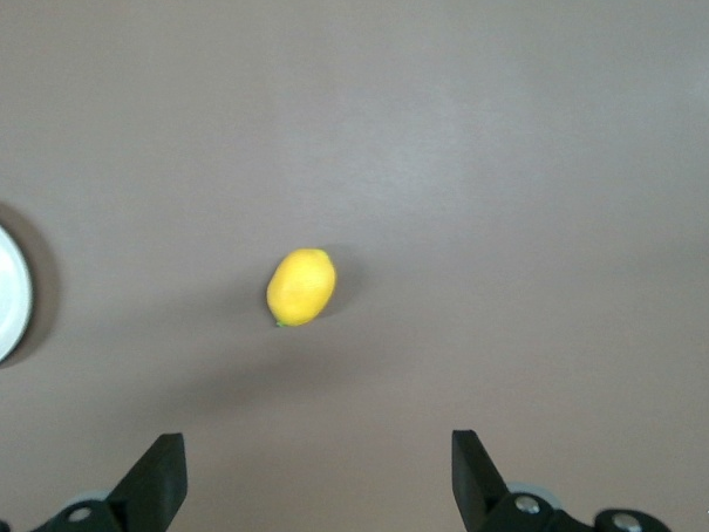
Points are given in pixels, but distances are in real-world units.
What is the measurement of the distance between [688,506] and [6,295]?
83.8 centimetres

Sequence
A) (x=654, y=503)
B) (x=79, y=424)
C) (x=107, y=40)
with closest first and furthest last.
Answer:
(x=107, y=40), (x=79, y=424), (x=654, y=503)

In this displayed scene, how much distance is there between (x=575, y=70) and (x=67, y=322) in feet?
2.06

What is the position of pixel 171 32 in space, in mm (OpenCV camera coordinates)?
(-193, -247, 476)

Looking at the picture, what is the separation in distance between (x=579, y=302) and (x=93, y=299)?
0.55 m

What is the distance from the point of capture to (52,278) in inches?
19.38

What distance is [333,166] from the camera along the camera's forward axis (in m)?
0.50

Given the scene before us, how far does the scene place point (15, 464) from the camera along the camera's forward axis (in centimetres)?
50.9

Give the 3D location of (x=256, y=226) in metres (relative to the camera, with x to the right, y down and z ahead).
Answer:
(-0.109, -0.043, 0.499)

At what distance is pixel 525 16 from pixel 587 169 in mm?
180

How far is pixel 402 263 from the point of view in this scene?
0.51 m

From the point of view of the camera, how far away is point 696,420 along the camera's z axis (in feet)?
1.80

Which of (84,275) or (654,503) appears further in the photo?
(654,503)

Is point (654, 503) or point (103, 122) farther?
point (654, 503)

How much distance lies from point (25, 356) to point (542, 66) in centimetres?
65.9

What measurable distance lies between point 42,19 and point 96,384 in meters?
0.40

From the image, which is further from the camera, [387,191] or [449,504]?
[449,504]

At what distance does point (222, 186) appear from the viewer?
0.49m

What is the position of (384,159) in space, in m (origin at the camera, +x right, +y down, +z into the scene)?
(0.033, -0.116, 0.500)

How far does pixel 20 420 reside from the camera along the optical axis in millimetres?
505

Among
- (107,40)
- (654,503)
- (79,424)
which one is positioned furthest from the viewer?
(654,503)

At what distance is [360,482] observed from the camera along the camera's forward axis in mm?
533

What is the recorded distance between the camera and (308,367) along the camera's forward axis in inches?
20.35
